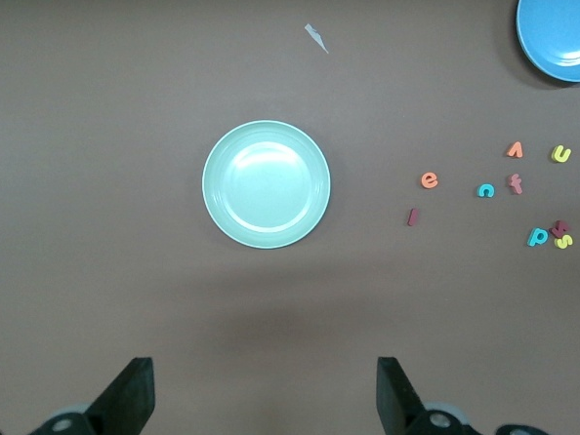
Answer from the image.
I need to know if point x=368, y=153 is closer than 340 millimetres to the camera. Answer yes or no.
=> No
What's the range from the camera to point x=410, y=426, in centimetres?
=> 10.7 centimetres
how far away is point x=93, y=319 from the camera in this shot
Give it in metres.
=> 0.626 metres
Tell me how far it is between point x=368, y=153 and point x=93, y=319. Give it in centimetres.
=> 53.1 centimetres
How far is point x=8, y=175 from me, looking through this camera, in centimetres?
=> 60.2 centimetres
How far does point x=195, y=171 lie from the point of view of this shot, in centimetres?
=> 60.6 centimetres
